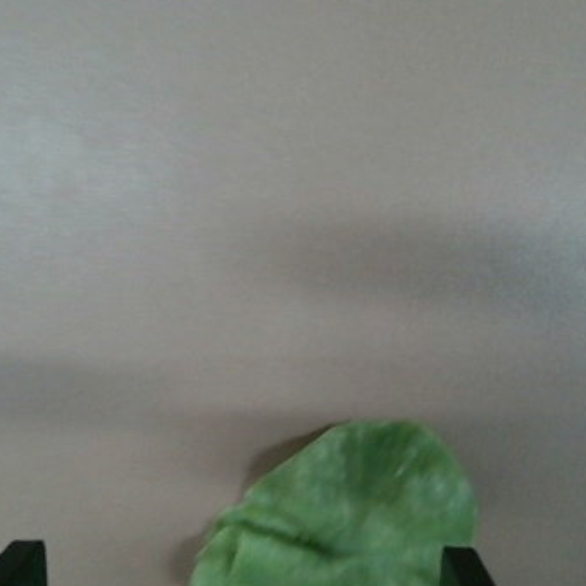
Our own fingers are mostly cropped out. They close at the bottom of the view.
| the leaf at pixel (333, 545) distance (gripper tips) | 0.142 m |
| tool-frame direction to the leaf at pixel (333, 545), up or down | down |
